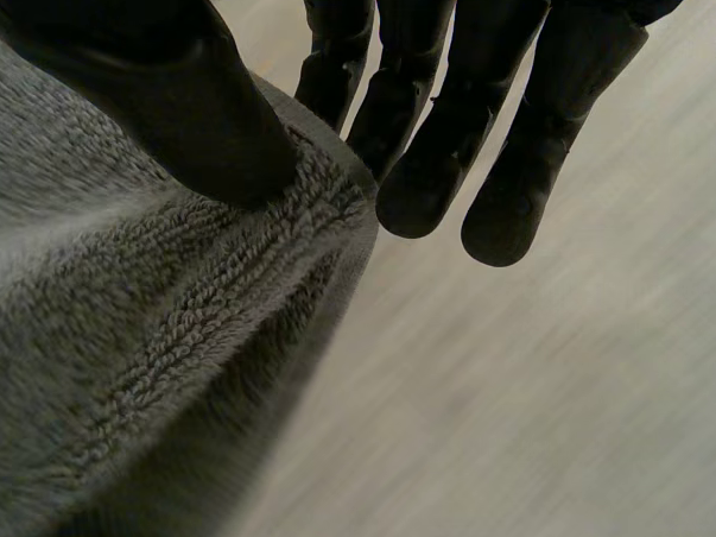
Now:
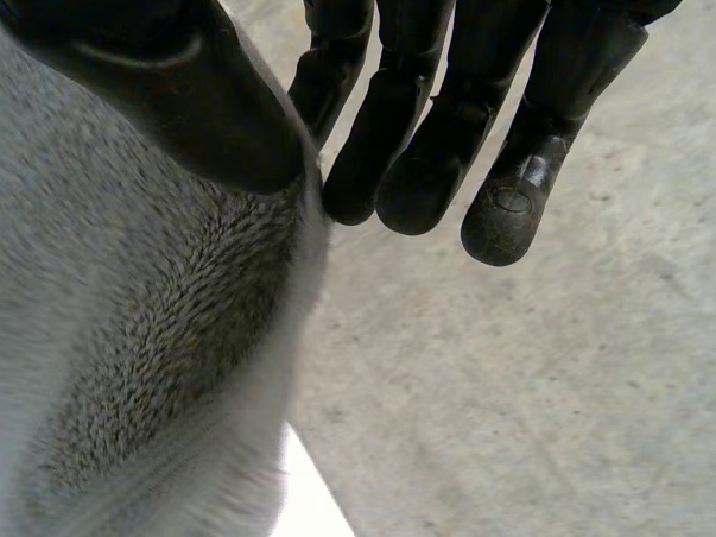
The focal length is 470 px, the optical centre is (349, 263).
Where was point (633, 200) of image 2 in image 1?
[582, 258]
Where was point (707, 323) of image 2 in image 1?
[715, 383]
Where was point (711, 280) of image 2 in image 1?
[698, 330]
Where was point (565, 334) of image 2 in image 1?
[560, 435]
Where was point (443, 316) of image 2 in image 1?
[403, 448]
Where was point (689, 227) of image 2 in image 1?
[650, 276]
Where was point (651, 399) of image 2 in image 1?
[694, 500]
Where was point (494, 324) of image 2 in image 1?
[470, 444]
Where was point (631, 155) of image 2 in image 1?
[562, 211]
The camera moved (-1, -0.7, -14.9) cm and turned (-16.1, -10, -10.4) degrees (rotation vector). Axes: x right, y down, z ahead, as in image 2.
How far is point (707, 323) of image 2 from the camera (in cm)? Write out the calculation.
Same point in image 1: (715, 383)
Lens distortion: small
Without the rotation = (715, 383) rotated by (16.1, 10, 10.4) degrees = (821, 335)
Shift in x = 821 - 707 = 114 px
Pixels from centre = 821 - 349 = 472 px
Depth = (focal length · move right - pixels from centre · move ahead) / shift = (470 · (-1) - 472 · (-14.9)) / 114 = (-470 - (-7032.8)) / 114 = 6562.8 / 114 = 57.6 cm
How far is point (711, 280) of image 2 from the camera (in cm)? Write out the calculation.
Same point in image 1: (698, 330)
Lens distortion: small
Without the rotation = (698, 330) rotated by (16.1, 10, 10.4) degrees = (826, 277)
Shift in x = 826 - 711 = 115 px
Pixels from centre = 826 - 349 = 477 px
Depth = (focal length · move right - pixels from centre · move ahead) / shift = (470 · (-1) - 477 · (-14.9)) / 115 = (-470 - (-7107.3)) / 115 = 6637.3 / 115 = 57.7 cm
